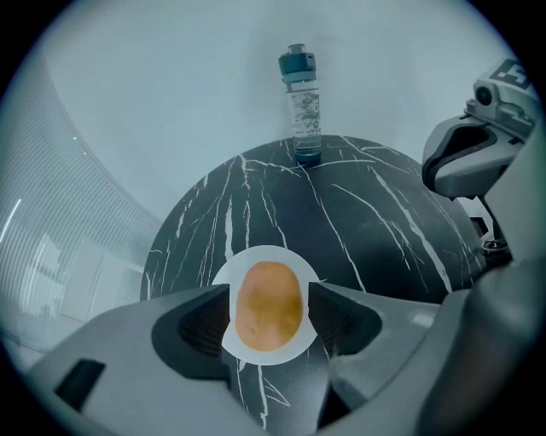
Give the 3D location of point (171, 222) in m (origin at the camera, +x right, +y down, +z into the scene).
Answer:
(-0.279, 0.011, 0.301)

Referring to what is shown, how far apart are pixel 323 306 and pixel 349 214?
0.588 feet

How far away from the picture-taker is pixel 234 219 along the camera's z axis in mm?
252

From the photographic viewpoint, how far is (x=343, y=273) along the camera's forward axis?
0.151m

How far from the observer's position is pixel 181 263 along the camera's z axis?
0.710ft

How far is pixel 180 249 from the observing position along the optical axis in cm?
23.8

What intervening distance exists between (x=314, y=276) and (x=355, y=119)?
536 millimetres

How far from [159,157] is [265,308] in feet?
2.933

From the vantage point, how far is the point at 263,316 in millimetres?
95

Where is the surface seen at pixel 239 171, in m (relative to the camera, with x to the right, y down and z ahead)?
(-0.101, -0.141, 0.365)

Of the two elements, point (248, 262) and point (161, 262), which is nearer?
point (248, 262)

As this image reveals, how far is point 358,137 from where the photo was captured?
38.0 cm

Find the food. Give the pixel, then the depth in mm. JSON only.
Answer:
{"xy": [268, 306], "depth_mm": 98}

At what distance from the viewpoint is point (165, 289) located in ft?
0.620

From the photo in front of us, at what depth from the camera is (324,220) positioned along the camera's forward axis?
0.205 m

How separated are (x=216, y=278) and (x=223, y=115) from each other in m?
0.571

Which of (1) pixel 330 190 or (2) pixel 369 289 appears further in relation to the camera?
(1) pixel 330 190

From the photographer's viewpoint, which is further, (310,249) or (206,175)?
(206,175)
